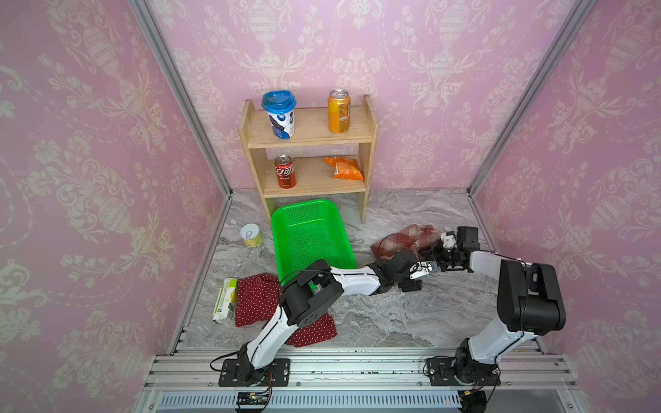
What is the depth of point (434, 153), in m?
1.100
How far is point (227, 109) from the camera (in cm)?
95.0
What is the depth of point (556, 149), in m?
0.803
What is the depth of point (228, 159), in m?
1.127
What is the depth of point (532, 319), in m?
0.470
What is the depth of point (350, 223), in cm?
110.6
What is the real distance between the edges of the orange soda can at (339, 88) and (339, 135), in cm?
12.5
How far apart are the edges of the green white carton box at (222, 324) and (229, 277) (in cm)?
15.0
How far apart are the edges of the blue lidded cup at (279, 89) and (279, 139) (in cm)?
13.3
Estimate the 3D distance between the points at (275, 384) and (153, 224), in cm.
59.8
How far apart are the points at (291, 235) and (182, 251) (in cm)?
39.5
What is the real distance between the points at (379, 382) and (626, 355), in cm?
60.4
